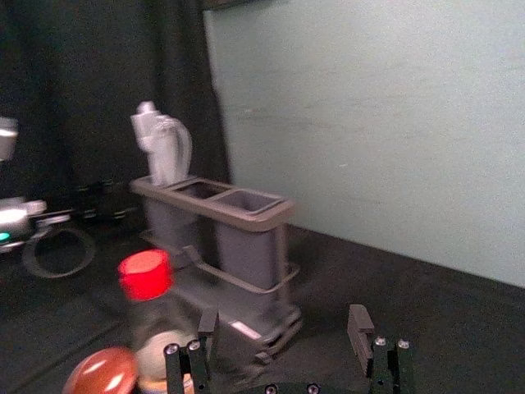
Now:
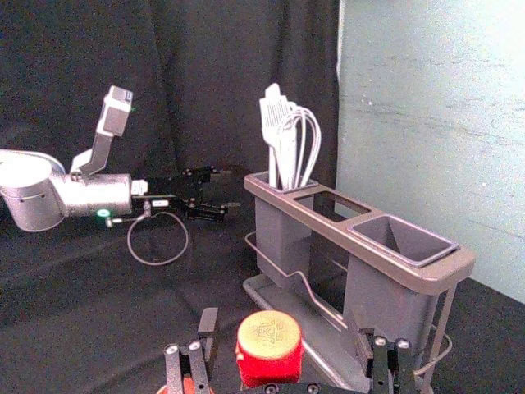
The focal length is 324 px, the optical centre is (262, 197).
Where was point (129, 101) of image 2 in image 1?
[13, 127]
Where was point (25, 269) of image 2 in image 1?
out of view
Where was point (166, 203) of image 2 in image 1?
[66, 218]
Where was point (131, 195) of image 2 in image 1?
[29, 215]
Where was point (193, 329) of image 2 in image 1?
[106, 321]
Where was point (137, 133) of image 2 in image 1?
[21, 160]
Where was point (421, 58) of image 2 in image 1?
[279, 69]
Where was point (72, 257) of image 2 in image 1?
out of view
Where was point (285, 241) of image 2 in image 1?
[176, 227]
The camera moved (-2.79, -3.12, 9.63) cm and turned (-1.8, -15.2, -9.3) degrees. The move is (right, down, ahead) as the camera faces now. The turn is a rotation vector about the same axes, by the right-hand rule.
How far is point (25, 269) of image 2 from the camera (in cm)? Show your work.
In image 1: out of view, so can't triangulate
Depth by eye ≈ 51.2 cm
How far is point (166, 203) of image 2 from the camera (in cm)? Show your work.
In image 1: (66, 218)
Lens distortion: small
Corrected for the turn = (66, 218) rotated by (1.8, 15.2, 9.3) degrees = (169, 184)
Disparity in y = 184 - 203 = -19 px
Pixels from centre = 184 - 197 = -13 px
Depth = (focal length × move down - pixels from centre × move ahead) / disparity = (324 × (-3.12) - (-13) × 9.63) / (-19) = (-1010.88 - (-125.19)) / (-19) = -885.69 / (-19) = 46.6 cm
